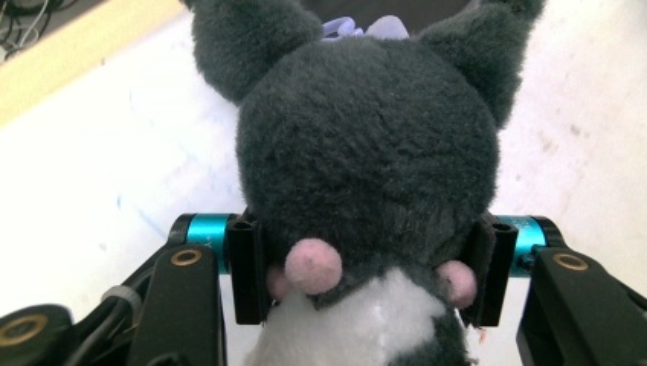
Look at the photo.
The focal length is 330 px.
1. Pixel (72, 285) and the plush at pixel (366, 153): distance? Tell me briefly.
Close to 0.242 metres.
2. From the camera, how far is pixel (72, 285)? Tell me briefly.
0.216 metres from the camera.
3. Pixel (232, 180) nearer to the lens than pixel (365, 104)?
no
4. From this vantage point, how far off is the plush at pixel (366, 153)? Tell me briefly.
Roughly 0.065 metres from the viewpoint.
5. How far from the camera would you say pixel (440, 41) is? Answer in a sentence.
The depth is 0.075 metres.
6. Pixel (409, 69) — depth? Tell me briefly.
Roughly 0.070 metres from the viewpoint.
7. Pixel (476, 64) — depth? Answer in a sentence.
Its depth is about 0.074 metres.
